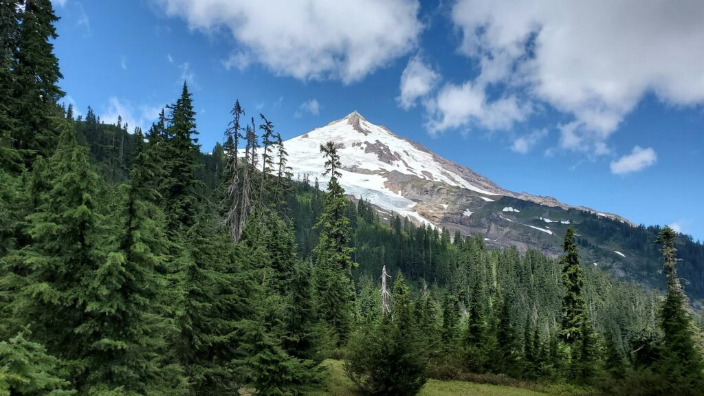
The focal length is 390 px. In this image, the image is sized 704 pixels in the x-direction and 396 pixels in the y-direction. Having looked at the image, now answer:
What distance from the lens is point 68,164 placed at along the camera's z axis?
947cm

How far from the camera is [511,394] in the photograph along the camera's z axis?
80.3 ft

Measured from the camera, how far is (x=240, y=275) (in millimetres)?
16828

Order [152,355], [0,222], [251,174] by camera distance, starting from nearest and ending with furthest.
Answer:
1. [152,355]
2. [0,222]
3. [251,174]

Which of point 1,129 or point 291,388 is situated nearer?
point 291,388

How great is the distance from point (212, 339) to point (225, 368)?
1.62 metres

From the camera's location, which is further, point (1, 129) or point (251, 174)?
point (251, 174)

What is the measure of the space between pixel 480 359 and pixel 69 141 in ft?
104

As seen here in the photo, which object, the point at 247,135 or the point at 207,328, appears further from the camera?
the point at 247,135

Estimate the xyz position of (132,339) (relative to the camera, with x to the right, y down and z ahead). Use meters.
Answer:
(-5.44, 3.50, 9.53)

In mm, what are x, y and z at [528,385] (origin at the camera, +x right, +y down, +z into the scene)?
(12931, 13738, 28234)

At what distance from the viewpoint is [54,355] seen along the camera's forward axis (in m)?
8.82

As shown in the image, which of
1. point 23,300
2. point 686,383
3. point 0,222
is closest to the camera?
point 23,300

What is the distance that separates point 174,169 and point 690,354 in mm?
34687

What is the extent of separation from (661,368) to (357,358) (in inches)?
666

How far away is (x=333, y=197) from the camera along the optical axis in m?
38.4

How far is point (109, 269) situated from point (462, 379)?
27.3m

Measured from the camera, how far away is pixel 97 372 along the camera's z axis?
28.9 feet

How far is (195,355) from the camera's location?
14656 millimetres

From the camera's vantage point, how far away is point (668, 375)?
20.4 m

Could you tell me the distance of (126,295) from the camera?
977 cm

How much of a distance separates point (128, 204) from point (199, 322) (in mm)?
6236

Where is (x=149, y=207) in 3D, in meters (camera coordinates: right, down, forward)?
(-7.69, 0.35, 14.62)
